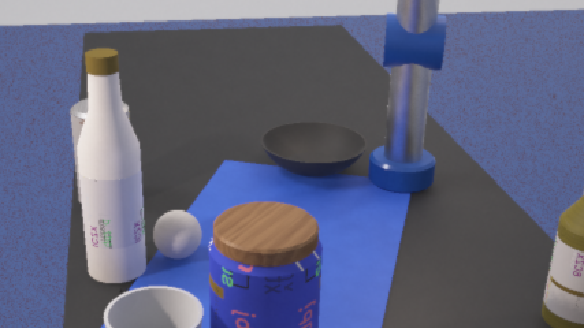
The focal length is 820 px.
distance from camera to the ball at x=177, y=234 (m): 0.844
farther target (pixel x=282, y=166, the jar at x=264, y=302): pixel x=282, y=166
front-most of pixel x=390, y=43, pixel x=283, y=264: pixel x=283, y=264
pixel x=304, y=246 vs pixel x=343, y=92 farther: pixel x=343, y=92
